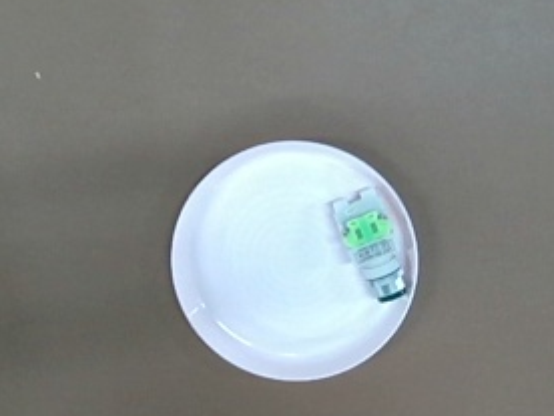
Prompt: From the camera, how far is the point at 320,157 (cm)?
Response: Around 57.2 centimetres

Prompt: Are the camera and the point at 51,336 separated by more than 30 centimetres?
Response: Yes

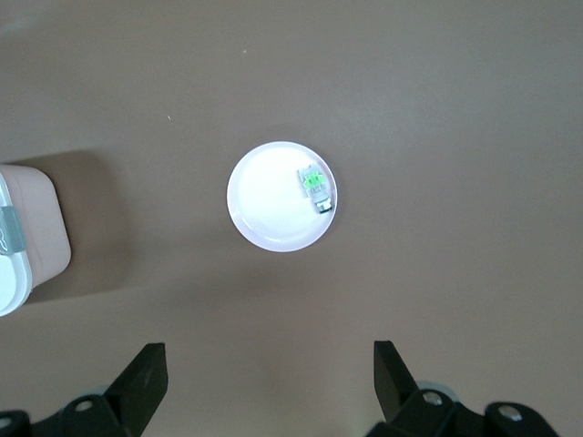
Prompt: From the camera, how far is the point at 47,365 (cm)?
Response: Around 67.1 centimetres

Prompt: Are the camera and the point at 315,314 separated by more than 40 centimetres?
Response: Yes

